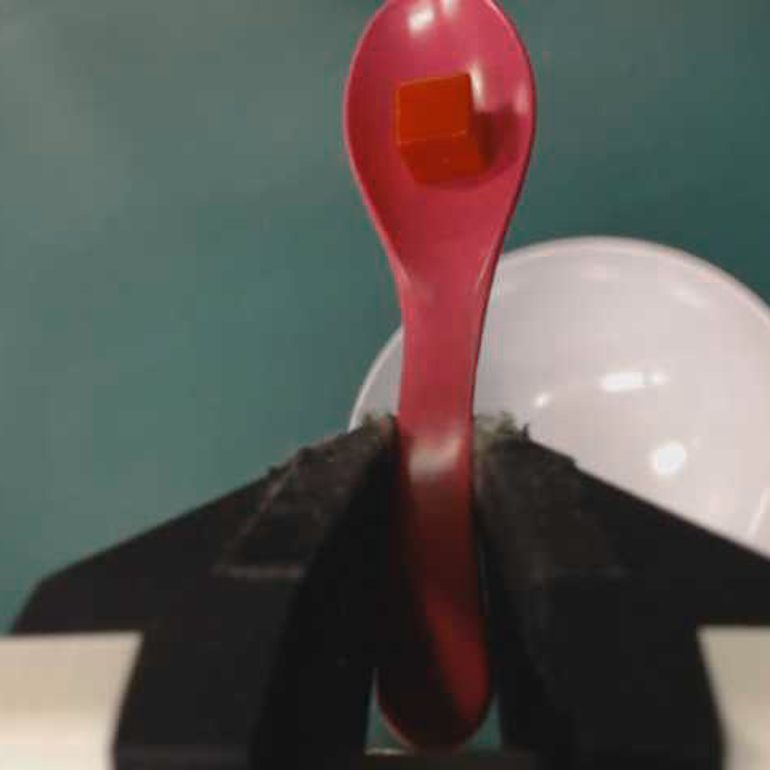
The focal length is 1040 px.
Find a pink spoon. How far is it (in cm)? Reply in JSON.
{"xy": [440, 241], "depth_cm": 16.6}
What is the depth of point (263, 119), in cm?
53.2
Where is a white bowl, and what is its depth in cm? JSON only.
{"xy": [661, 387], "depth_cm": 37.8}
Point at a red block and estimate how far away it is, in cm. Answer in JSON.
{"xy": [440, 127], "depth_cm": 16.3}
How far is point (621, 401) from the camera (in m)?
0.388
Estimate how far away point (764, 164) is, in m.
0.434
